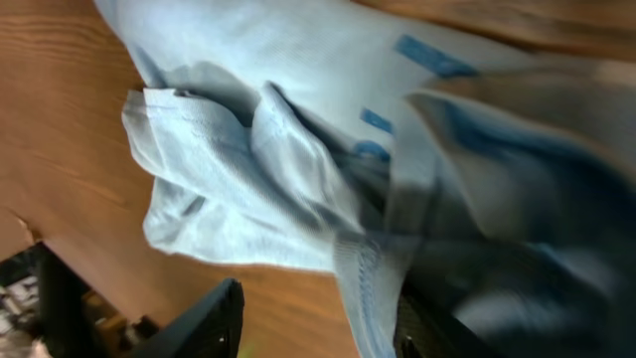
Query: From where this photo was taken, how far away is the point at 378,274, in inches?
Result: It's about 3.8 inches away.
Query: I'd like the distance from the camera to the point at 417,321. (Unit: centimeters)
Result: 7.2 centimeters or so.
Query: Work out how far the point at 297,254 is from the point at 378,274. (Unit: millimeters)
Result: It comes to 94 millimeters.
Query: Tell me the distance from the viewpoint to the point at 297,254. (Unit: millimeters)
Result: I'd estimate 184 millimeters.
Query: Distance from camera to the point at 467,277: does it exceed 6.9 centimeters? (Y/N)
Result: Y
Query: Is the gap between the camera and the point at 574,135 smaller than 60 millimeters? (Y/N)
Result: N
